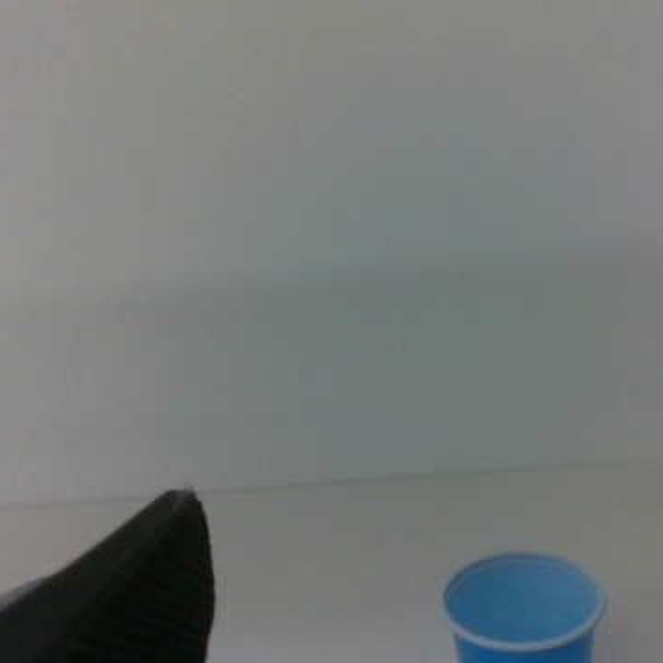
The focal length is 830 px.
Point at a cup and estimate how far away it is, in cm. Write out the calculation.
Position in the image: (525, 608)
Edges: (444, 607), (603, 607)
Span in pixels = 603 - 444 = 159 px
Actual span ≈ 7.2 cm
Depth = focal length × actual span / span in pixels = 830 × 7.2 / 159 = 37.6 cm
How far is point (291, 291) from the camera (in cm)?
62.6
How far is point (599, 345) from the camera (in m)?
0.635
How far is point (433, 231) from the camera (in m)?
0.613
